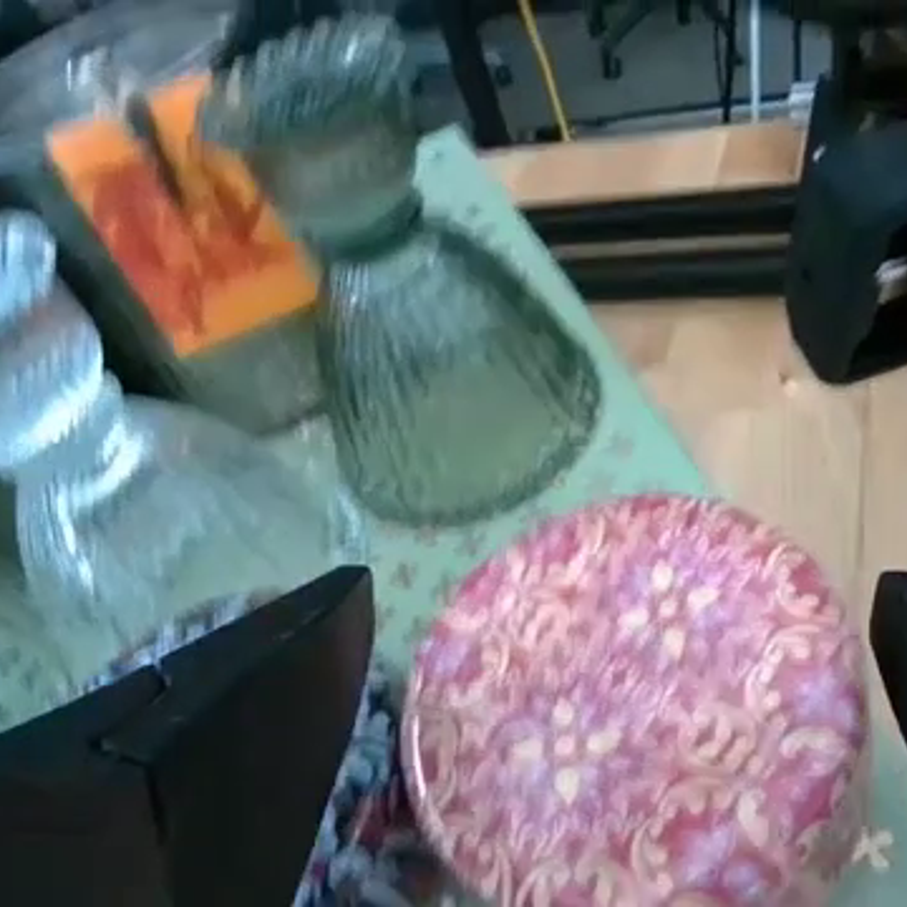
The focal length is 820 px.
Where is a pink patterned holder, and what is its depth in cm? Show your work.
Position in the image: (633, 721)
Endpoints: (409, 700), (862, 700)
Span in pixels = 862 - 409 = 453 px
Physical span ≈ 5.8 cm
Depth = focal length · physical span / span in pixels = 820 · 5.8 / 453 = 10.5 cm
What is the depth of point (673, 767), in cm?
9.6
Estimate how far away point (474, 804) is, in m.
0.101
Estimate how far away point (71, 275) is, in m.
0.188
